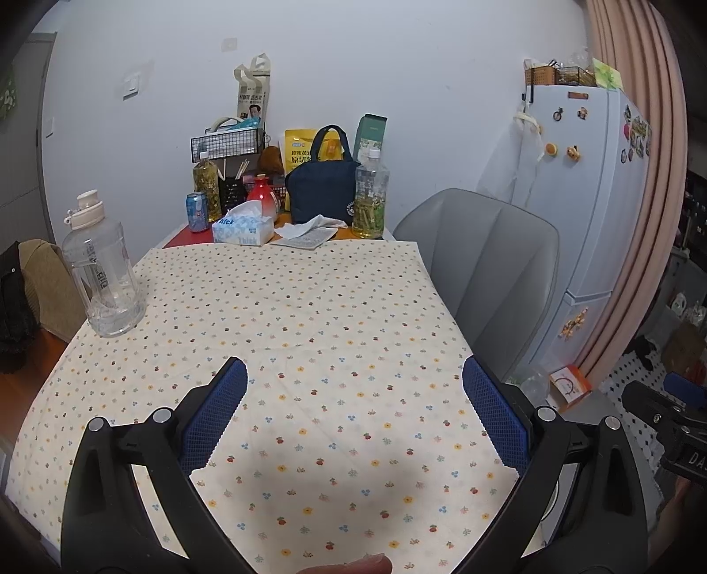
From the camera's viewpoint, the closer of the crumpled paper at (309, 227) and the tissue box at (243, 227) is the tissue box.
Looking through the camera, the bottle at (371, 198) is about 65.9 cm away.
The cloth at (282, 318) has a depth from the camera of 40.2 cm.
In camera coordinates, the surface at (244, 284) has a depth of 47.7 cm.
